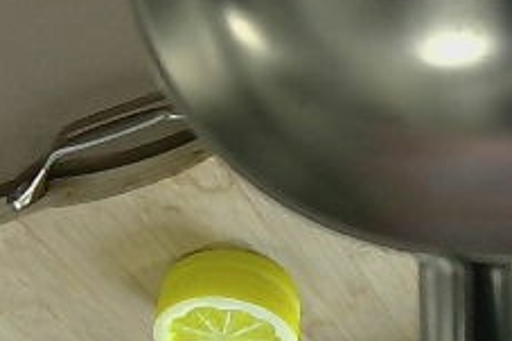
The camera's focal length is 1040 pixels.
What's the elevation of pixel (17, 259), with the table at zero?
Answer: Around 0.7 inches.
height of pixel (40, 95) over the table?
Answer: Around 0.0 inches.
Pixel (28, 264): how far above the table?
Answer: Around 0.7 inches.
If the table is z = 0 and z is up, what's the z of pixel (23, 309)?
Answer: Around 0.7 inches.
